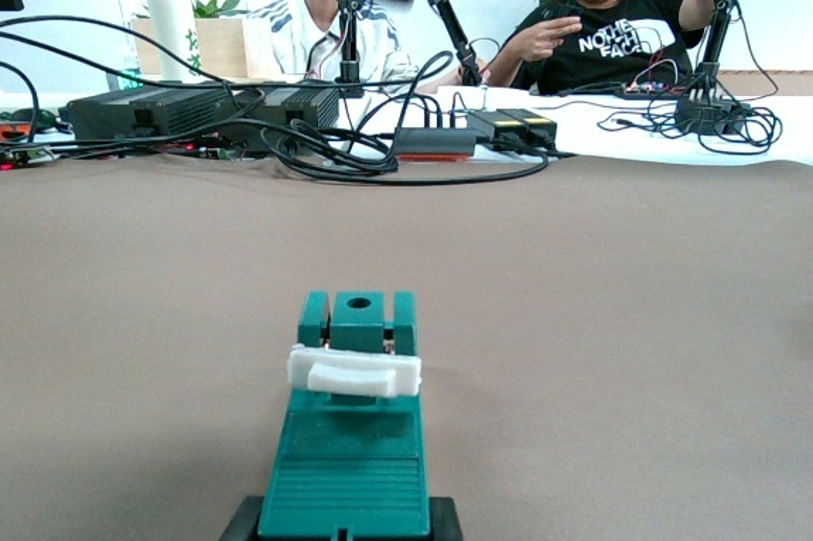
The true length of the white slider at pixel [349, 373], not its pixel size, is thirty-eight millimetres.
